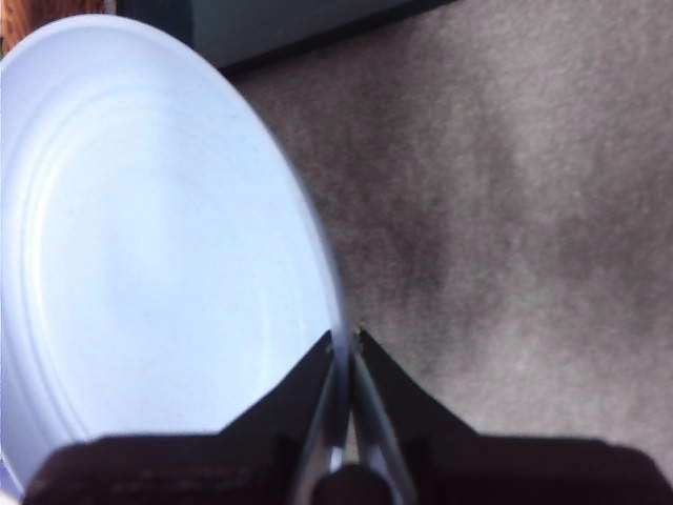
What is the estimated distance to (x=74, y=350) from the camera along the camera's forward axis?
0.210 m

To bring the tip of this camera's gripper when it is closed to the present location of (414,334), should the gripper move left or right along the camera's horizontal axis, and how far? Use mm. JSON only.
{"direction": "right", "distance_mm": 26}

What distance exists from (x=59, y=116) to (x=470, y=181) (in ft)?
0.504

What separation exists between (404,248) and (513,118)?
0.200ft

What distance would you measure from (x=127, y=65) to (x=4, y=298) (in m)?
0.126

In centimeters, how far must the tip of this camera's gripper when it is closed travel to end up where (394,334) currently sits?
6.8

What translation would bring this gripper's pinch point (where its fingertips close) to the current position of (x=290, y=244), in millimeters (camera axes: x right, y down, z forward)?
(-18, -32, 27)

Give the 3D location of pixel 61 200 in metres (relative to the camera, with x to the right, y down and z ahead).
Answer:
(-0.116, -0.021, 0.195)

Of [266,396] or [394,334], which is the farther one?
[394,334]

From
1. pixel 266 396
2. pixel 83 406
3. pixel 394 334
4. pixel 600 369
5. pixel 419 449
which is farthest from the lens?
pixel 83 406

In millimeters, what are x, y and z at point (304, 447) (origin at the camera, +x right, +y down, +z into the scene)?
(-7, 32, 78)

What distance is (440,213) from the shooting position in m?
0.178

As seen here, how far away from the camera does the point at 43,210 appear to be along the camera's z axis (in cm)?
19.9

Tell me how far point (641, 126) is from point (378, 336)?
0.115m

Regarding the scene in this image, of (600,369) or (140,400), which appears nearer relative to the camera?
(600,369)

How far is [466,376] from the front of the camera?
0.171 meters

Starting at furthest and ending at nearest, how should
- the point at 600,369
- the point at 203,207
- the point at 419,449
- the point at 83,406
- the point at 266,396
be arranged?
1. the point at 83,406
2. the point at 203,207
3. the point at 600,369
4. the point at 266,396
5. the point at 419,449

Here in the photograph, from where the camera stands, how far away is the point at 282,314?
0.514 ft

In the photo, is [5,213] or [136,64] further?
[5,213]

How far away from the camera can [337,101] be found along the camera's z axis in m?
0.205

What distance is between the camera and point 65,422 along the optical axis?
0.209 meters

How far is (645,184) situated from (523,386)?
0.074 m

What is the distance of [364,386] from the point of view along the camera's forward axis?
0.338ft

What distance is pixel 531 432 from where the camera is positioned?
0.158m

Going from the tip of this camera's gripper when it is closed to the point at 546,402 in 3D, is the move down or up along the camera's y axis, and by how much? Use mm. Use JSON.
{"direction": "down", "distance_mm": 20}

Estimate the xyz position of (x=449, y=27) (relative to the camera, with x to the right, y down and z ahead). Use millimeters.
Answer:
(39, -83, 177)
